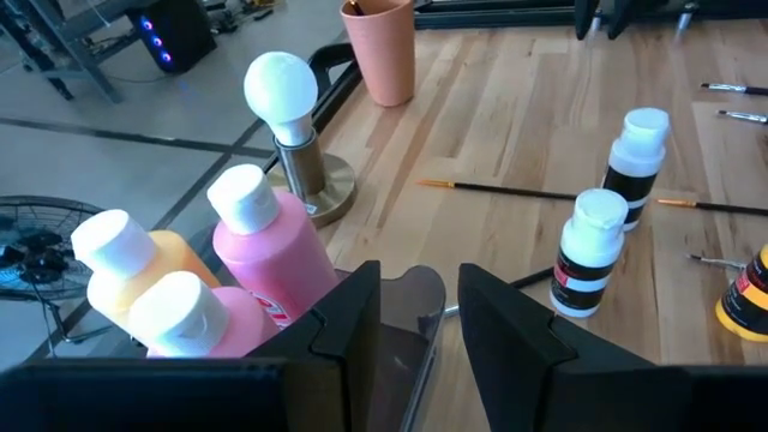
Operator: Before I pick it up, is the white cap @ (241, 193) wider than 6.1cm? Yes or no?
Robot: No.
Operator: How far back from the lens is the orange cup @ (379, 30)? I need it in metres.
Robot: 0.431m.
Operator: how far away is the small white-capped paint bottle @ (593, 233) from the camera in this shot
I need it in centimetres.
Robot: 21.6cm.
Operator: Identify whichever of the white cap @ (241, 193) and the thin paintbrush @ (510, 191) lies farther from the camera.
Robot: The thin paintbrush.
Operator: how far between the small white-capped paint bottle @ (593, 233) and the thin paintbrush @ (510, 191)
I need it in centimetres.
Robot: 15.5cm.
